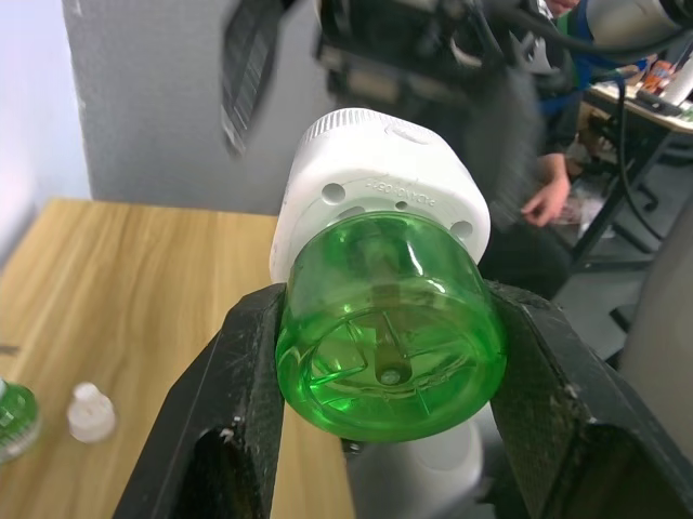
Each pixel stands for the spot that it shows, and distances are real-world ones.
What is the Euclidean distance between the spot at pixel x=40, y=373 and the spot at pixel x=407, y=305? 35.4cm.
depth of the spot at pixel x=415, y=323 7.4cm.
For this image, is the camera closer to the spot at pixel x=40, y=373 or not, when compared with the spot at pixel x=383, y=208? (yes/no) No.
